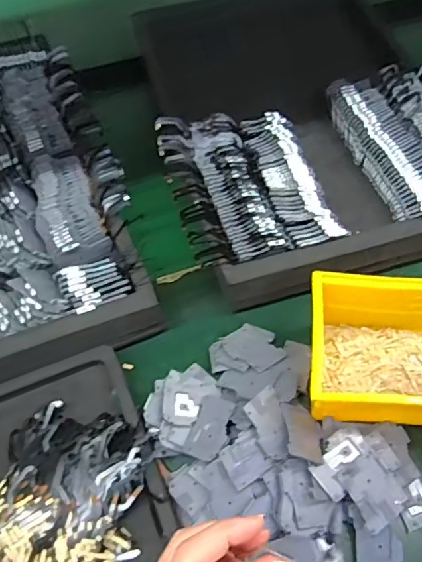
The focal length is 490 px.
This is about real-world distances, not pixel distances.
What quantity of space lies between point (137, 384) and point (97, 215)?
15.8 centimetres

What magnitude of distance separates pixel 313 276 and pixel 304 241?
0.185ft

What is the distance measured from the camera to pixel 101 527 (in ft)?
1.077

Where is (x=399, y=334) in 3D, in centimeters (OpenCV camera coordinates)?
(16.7, 4.7, 41.4)

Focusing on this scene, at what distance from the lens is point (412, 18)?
28.06 inches

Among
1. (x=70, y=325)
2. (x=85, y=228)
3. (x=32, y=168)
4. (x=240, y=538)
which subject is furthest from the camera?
(x=32, y=168)

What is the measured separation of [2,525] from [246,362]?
0.680 ft

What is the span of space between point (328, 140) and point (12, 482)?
0.447 meters

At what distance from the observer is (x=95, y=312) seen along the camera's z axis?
40.2 cm

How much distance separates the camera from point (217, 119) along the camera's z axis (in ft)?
1.720

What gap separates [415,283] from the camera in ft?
1.238

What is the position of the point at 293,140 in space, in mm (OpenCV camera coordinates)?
(84, -138, 500)

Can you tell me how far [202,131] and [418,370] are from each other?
0.317 metres

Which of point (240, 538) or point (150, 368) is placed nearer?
point (240, 538)

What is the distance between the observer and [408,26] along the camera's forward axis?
71.6 centimetres

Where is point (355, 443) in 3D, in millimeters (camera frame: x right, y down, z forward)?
(107, 121, 344)

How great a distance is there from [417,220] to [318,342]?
0.168m

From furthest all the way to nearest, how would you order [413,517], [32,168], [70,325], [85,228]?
1. [32,168]
2. [85,228]
3. [70,325]
4. [413,517]

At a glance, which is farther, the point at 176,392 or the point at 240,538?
the point at 176,392

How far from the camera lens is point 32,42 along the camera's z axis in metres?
0.642

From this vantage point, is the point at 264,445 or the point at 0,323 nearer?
the point at 264,445

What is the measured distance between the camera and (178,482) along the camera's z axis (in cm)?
35.6

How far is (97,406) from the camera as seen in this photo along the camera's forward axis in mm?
393
